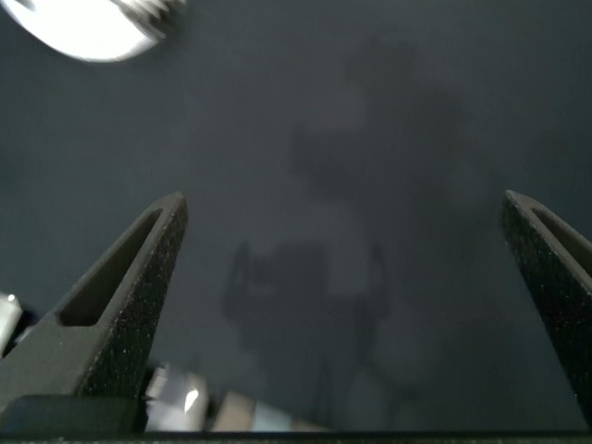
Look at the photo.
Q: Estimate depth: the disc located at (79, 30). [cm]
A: Around 31.9 cm.
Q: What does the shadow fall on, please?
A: On the dark surface
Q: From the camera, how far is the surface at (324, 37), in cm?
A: Around 32.3 cm.
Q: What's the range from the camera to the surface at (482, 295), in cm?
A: Around 32.5 cm.
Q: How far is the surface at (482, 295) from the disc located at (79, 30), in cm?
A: Around 38.8 cm.
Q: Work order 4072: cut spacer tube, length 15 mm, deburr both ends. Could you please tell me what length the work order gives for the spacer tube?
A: The work order gives a length of 15 mm.
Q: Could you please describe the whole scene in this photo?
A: Two dark, speckled gripper fingers reach in from the left and right over a plain dark surface with a shadow on it. A shiny, silvery object with a rounded edge is partly visible at the top left. Some blurry pale, tan and bluish items show along the bottom edge.
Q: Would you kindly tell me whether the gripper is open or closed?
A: It is open
